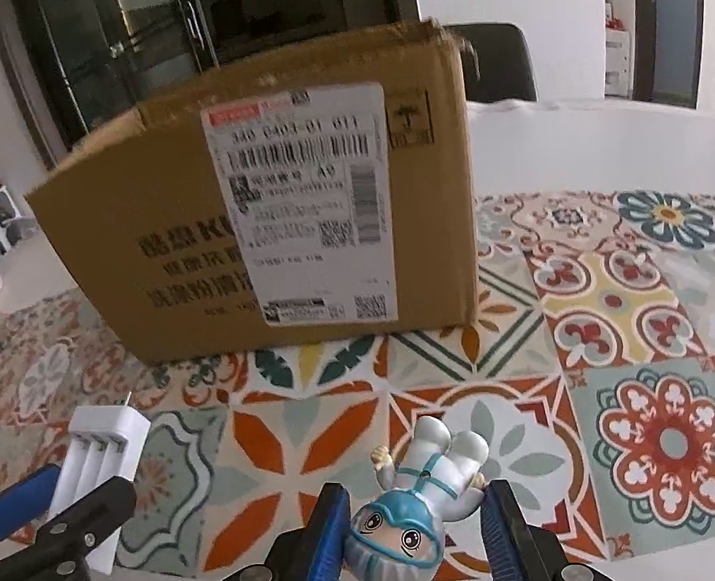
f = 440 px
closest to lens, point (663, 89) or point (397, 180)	point (397, 180)
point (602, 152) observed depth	16 inches
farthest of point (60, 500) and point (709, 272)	point (709, 272)
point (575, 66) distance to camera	47 inches
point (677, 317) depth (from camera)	8 inches
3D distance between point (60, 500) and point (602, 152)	21 inches
